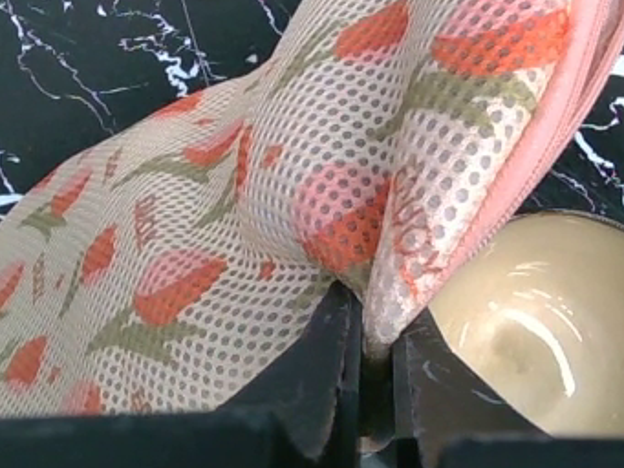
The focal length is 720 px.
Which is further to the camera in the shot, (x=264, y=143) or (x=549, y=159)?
(x=264, y=143)

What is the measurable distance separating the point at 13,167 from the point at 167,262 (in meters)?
0.19

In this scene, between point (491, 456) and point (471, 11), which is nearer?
point (491, 456)

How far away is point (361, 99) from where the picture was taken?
0.457 feet

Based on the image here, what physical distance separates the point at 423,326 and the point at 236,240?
6.3 cm

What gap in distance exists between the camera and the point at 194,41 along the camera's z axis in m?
0.35

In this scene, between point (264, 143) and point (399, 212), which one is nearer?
point (399, 212)

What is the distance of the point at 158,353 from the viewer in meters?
0.17

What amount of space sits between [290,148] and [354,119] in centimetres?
1.7

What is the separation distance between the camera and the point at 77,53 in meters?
0.35

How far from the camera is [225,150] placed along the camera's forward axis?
19.1cm

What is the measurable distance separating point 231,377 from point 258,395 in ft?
0.19

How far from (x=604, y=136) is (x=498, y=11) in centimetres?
25.4

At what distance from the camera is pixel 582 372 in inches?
12.23

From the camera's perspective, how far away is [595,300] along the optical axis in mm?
299

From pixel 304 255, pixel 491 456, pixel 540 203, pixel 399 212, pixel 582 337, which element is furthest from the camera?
pixel 540 203

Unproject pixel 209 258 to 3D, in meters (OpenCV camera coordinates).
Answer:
(-0.023, 0.006, 0.168)

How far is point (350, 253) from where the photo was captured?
129 mm

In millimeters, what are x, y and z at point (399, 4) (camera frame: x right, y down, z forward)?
(18, -48, 147)

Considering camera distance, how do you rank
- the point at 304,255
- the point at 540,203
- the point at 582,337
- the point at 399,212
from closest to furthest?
the point at 399,212
the point at 304,255
the point at 582,337
the point at 540,203

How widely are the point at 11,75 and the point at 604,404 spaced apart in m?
0.31

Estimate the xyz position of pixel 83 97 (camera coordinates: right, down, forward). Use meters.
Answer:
(-0.106, -0.064, 0.345)

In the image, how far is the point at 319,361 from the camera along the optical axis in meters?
0.10
